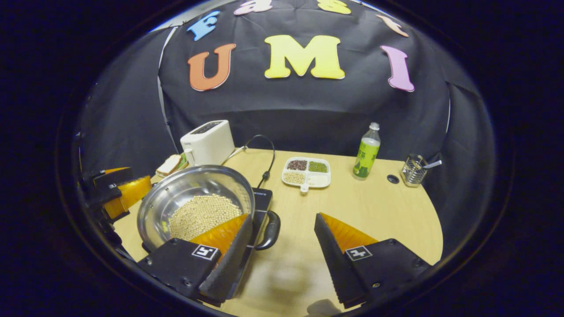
What's the distance from my viewpoint to the green bottle located at (365,152)?
Answer:
about 15.1 inches
the depth at the wooden table located at (379,211)?
Answer:
about 12.4 inches
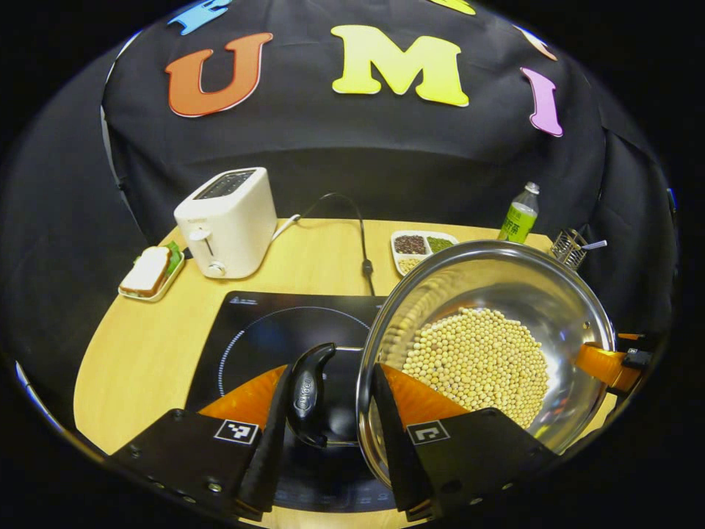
What's the distance from my viewpoint to the point at (430,366)?
Answer:
about 7.0 inches
the depth at the cooktop located at (283,330)?
Answer:
about 9.9 inches
